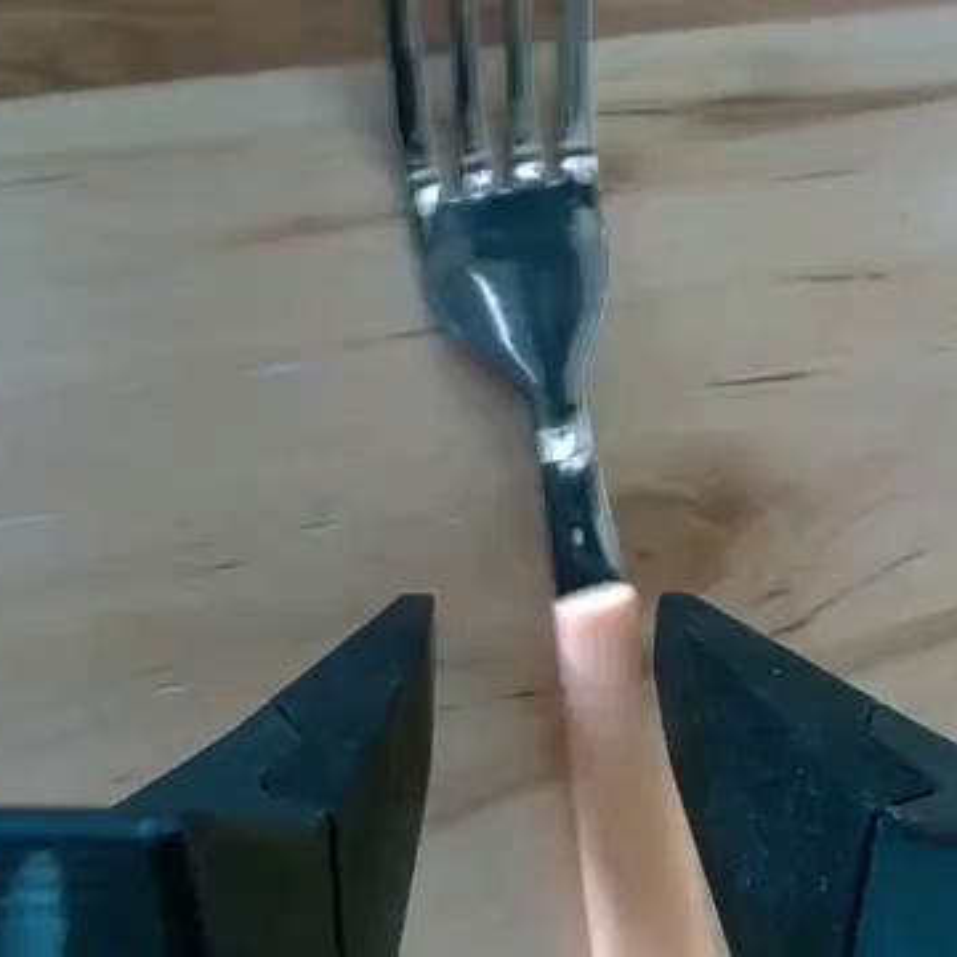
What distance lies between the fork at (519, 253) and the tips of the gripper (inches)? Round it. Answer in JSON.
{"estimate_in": 2}
